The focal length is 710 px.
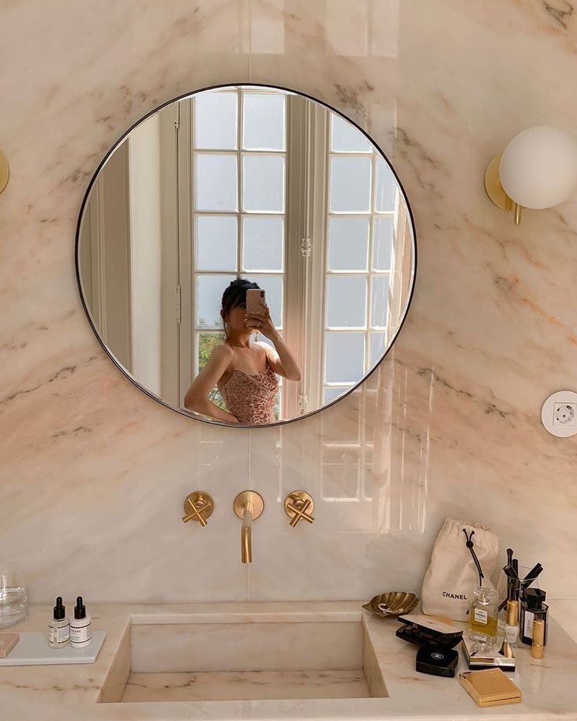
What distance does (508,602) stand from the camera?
1.42 m

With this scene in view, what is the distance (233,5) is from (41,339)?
0.79 m

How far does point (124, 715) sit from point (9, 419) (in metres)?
0.66

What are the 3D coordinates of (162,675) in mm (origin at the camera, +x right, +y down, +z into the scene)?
(-265, 661, 1495)

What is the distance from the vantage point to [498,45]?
148cm

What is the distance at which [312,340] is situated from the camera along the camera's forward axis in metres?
1.49

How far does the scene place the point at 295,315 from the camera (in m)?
1.47

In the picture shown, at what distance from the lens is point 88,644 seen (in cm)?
136

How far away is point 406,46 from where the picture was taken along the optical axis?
4.82 feet

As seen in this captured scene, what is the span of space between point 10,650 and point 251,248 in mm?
897

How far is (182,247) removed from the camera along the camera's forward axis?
4.77 feet

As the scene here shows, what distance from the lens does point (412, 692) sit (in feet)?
4.04

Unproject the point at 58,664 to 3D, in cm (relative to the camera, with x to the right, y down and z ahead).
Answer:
(-42, 55, 130)

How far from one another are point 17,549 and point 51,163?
2.69 ft

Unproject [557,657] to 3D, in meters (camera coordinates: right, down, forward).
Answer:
(0.51, 0.56, 1.35)

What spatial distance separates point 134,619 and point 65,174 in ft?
3.07

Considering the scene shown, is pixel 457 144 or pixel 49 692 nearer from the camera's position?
pixel 49 692

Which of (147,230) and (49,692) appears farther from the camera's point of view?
(147,230)

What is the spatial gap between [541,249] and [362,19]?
61 cm

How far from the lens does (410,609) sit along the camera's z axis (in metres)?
1.50
